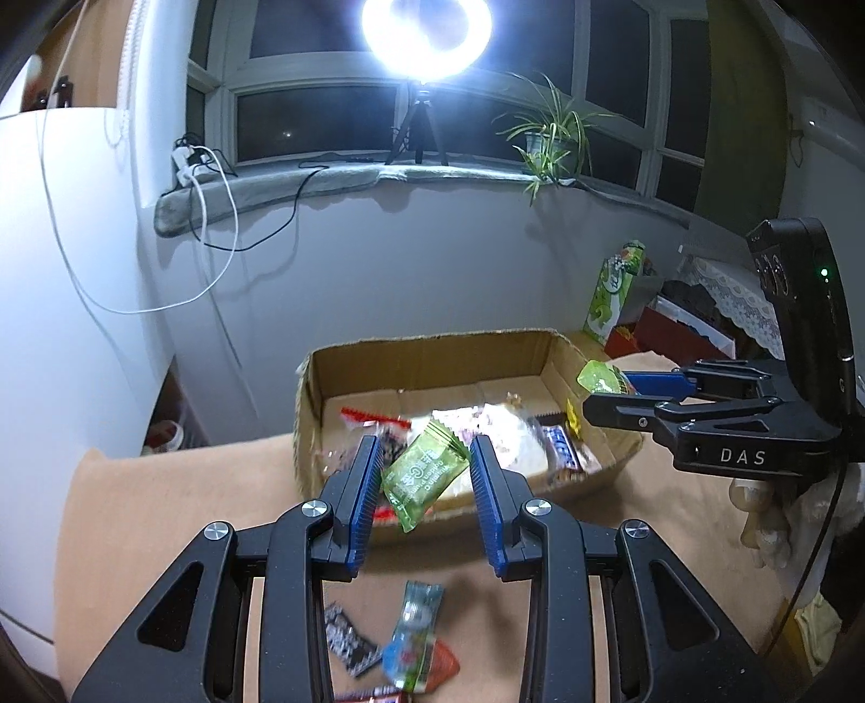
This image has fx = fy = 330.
The width of the green foil sachet located at 423,475 is 0.021 m.
From the lens, the green foil sachet located at 423,475 is about 0.115 m away.
